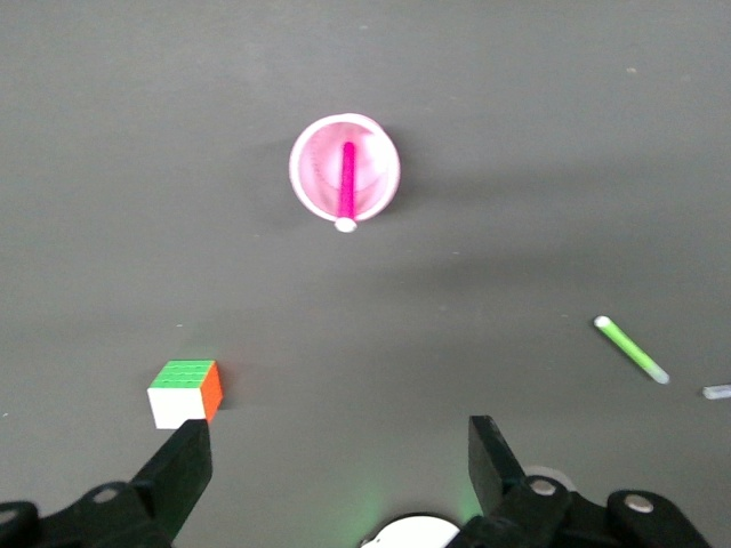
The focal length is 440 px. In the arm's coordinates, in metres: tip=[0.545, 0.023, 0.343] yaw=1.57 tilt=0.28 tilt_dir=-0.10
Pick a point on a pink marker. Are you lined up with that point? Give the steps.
Pink marker: pixel (346, 206)
Spot straight below the gripper: (367, 221)
Gap right in the image ≈ -0.013 m
Gap up in the image ≈ 0.044 m
Image right, in the arm's axes = (cos(yaw), sin(yaw)) = (cos(1.57), sin(1.57)) = (0.001, 1.000)
Image up, in the arm's axes = (-sin(yaw), cos(yaw)) = (-1.000, 0.001)
Move = gap right · image right + gap up · image up = -0.013 · (0.001, 1.000) + 0.044 · (-1.000, 0.001) = (-0.044, -0.013) m
Goal = tip + move = (0.545, 0.023) + (-0.044, -0.013) = (0.501, 0.010) m
Length of the move = √((-0.044)² + (-0.013)²) = 0.046 m
Lined up (within 0.02 m)? 0.046 ≥ 0.02, so no
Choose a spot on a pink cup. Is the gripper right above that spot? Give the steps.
Pink cup: pixel (305, 160)
Spot straight below the gripper: (367, 221)
Gap right in the image ≈ -0.054 m
Gap up in the image ≈ 0.074 m
Image right, in the arm's axes = (cos(yaw), sin(yaw)) = (cos(1.57), sin(1.57)) = (0.001, 1.000)
Image up, in the arm's axes = (-sin(yaw), cos(yaw)) = (-1.000, 0.001)
Move = gap right · image right + gap up · image up = -0.054 · (0.001, 1.000) + 0.074 · (-1.000, 0.001) = (-0.074, -0.054) m
Goal = tip + move = (0.545, 0.023) + (-0.074, -0.054) = (0.471, -0.031) m
Length of the move = √((-0.074)² + (-0.054)²) = 0.092 m
Lined up (within 0.02 m)? 0.092 ≥ 0.02, so no
